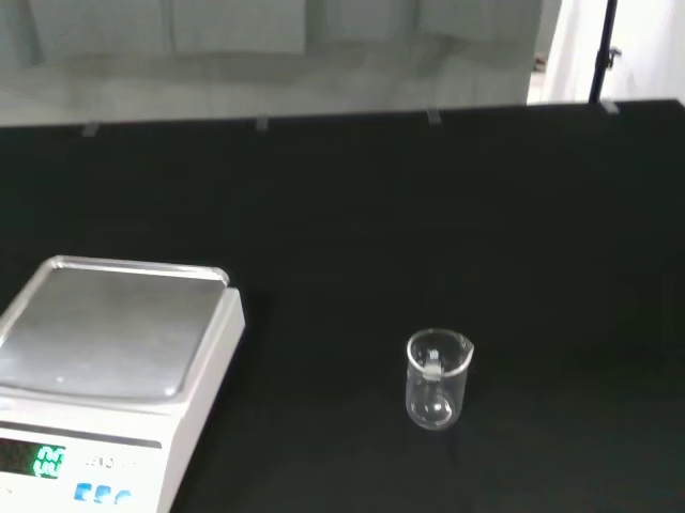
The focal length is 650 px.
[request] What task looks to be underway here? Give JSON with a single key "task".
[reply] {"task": "probably a lab weighing setup, such as placing glassware on the scale"}
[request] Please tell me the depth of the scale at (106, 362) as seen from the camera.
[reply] roughly 54.8 centimetres
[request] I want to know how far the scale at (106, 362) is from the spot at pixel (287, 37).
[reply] roughly 86.0 centimetres
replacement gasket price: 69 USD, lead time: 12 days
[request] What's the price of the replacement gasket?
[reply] 69 USD
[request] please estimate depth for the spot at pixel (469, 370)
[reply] roughly 63.1 centimetres
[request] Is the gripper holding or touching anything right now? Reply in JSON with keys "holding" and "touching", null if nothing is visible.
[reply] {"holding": null, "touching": null}
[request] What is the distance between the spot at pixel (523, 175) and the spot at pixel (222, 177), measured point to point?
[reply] roughly 41.3 centimetres
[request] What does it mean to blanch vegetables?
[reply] Boil briefly, then chill in ice water
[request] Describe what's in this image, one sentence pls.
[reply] A digital scale with a metal pan and an empty clear glass beaker sit on a black-covered table, with a grey backdrop behind it.
